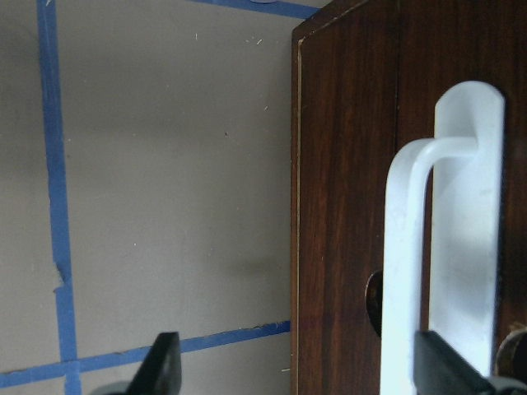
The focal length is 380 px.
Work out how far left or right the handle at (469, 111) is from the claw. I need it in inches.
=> I'd say 2.6 inches right.
